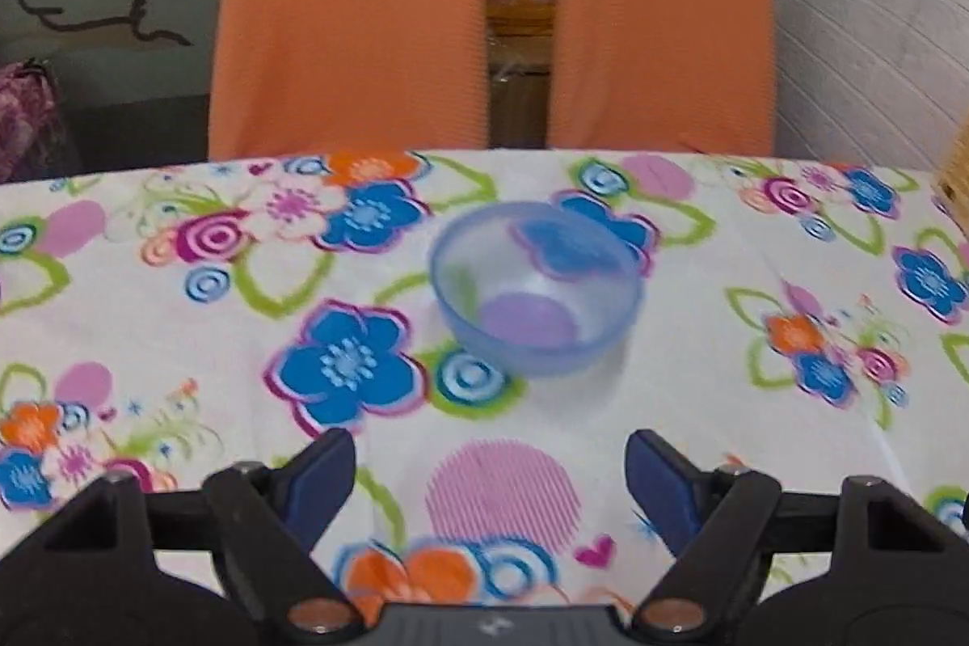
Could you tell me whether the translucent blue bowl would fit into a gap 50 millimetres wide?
No.
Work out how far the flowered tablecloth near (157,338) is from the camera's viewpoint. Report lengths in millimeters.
That's 278 millimetres.
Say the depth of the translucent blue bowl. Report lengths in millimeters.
The depth is 331 millimetres.
